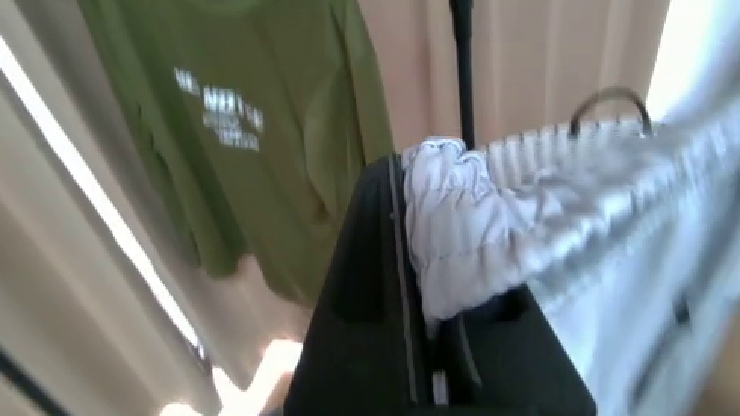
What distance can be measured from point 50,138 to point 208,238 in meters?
0.27

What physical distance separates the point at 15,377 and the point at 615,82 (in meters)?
1.46

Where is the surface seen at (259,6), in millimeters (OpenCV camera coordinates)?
(-105, -192, 469)

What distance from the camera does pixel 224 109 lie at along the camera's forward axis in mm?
607

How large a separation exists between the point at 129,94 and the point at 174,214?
22.0 centimetres

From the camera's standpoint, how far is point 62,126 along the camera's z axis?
672 mm

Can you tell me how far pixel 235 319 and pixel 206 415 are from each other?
24.7 cm

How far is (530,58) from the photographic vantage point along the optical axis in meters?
1.10

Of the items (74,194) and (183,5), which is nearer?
(183,5)

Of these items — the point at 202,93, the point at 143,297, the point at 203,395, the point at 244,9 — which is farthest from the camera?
the point at 203,395

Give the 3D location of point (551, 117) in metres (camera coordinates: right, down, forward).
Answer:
(0.464, -0.233, 1.265)

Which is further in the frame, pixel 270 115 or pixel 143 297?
pixel 143 297

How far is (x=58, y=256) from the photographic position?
0.81m

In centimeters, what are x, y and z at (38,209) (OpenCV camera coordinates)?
(-49.4, 0.2, 73.9)

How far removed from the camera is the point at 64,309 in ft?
2.84

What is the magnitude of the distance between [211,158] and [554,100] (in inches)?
35.26

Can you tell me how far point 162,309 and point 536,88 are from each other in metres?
0.94

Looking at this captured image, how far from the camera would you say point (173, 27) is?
1.824 feet

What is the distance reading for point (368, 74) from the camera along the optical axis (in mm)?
453

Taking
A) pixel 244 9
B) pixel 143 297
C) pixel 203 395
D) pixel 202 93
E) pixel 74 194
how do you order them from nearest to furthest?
pixel 244 9, pixel 202 93, pixel 74 194, pixel 143 297, pixel 203 395

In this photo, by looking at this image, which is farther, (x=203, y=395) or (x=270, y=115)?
(x=203, y=395)

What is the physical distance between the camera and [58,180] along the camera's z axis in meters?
0.70

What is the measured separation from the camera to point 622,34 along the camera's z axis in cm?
127.3
